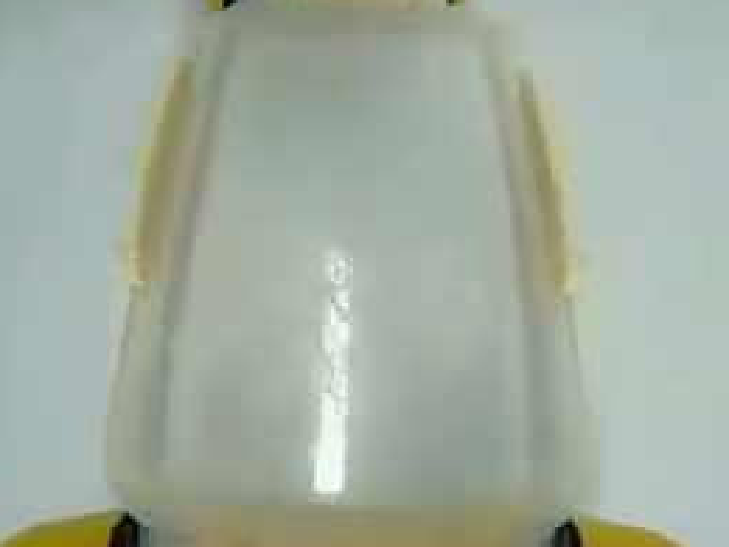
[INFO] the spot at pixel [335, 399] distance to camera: 5.3 in
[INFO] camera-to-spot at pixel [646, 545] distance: 3.6 in
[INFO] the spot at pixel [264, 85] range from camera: 7.4 in
